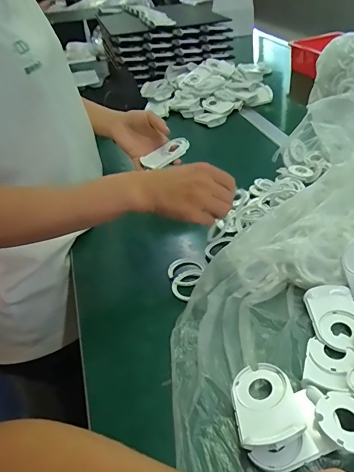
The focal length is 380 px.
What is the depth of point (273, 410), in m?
0.349
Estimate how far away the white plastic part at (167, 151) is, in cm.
65.0
